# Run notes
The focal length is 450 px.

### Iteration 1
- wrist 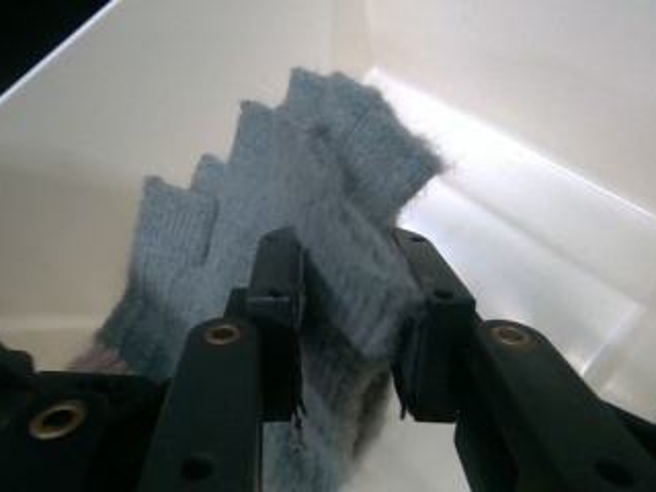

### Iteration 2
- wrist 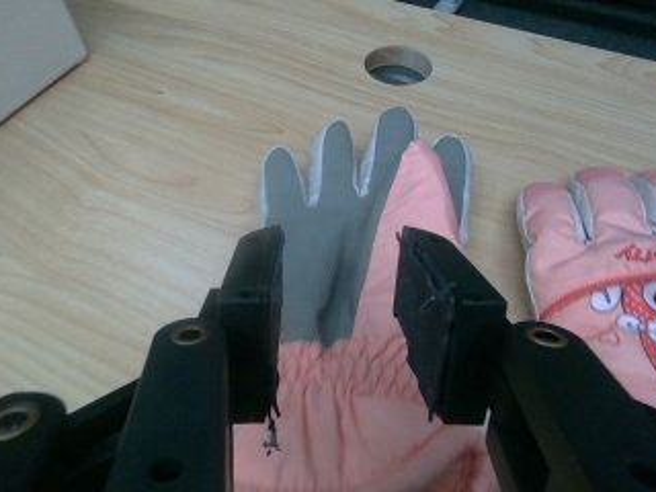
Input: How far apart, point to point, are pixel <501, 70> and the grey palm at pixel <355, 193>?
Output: The distance is about 18.3cm.
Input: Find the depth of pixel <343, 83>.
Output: Depth: 32.2cm.
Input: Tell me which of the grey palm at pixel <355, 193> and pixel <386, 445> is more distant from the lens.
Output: The grey palm at pixel <355, 193> lies farther out.
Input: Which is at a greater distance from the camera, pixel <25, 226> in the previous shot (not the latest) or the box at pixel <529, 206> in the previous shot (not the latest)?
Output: The more distant is the box at pixel <529, 206> in the previous shot (not the latest).
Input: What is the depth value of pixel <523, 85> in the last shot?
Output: Approximately 32.3cm.
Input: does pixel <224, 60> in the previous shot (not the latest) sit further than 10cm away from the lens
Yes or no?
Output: Yes
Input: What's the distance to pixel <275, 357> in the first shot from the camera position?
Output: Pixel <275, 357> in the first shot sits about 7.6cm away.
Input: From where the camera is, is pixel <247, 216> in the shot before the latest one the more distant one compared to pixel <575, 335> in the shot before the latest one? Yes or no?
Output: No
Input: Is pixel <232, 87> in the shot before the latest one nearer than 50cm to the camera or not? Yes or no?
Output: Yes
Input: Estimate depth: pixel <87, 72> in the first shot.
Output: Roughly 16.5cm from the viewpoint.
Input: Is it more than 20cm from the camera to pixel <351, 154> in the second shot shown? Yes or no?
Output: Yes
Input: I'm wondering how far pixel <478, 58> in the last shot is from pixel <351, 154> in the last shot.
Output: It comes to 16.4cm.
